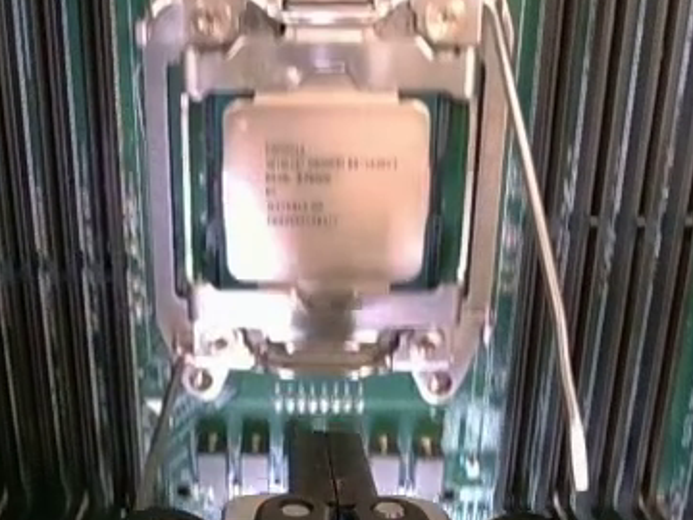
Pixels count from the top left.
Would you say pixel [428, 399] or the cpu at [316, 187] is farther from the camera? pixel [428, 399]
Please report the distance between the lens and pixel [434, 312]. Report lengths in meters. ~0.169 meters
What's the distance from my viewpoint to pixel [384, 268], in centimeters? ~16.4 centimeters
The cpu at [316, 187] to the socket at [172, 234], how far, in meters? ~0.035 meters
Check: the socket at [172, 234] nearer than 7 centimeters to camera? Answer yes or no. no
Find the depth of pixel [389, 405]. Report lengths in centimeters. ~18.3 centimeters
